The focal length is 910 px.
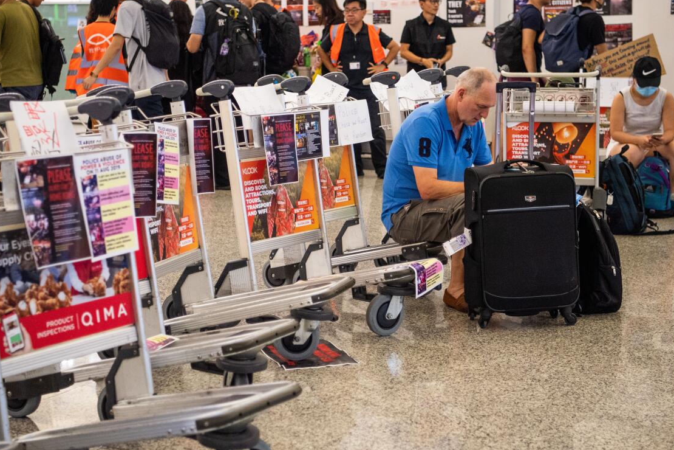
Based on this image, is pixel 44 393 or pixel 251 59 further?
pixel 251 59

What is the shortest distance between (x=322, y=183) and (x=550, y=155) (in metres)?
2.40

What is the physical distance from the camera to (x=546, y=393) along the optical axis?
3.13 meters

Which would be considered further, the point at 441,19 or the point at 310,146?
the point at 441,19

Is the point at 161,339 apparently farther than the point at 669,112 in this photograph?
No

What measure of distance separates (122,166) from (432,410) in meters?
1.27

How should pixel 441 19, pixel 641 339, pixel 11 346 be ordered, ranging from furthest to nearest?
pixel 441 19, pixel 641 339, pixel 11 346

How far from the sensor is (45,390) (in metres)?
2.67

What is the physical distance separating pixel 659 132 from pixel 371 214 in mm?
2084

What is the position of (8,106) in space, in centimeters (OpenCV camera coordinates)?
(-99, -35, 275)

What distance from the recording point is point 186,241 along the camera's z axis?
3.68m

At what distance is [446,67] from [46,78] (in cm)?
406

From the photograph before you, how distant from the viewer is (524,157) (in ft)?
20.3

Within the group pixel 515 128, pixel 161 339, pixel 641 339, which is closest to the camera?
pixel 161 339

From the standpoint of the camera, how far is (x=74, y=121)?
3.18 meters

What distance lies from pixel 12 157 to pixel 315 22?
7.61 metres

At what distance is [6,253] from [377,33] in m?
6.36

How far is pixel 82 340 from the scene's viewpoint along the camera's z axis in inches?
97.9

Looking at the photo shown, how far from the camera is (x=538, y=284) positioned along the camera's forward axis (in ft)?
12.5

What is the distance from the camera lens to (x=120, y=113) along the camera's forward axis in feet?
10.3

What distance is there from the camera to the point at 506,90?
6247 millimetres

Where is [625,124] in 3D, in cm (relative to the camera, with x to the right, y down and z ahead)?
(201, -70, 636)

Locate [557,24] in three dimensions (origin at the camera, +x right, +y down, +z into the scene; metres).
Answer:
(1.77, -1.61, 7.31)
